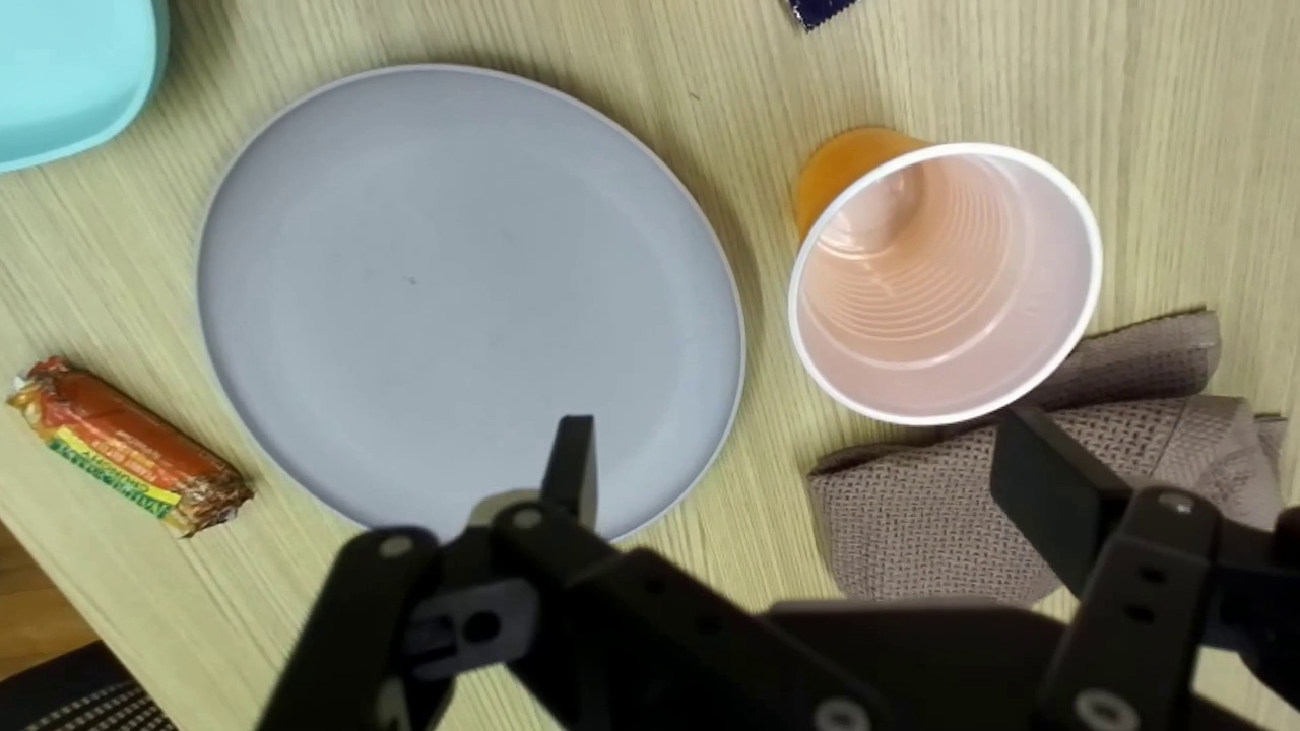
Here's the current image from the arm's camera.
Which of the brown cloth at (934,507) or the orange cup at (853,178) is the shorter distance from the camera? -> the orange cup
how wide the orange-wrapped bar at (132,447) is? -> 44 mm
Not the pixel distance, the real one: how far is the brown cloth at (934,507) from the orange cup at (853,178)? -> 224 mm
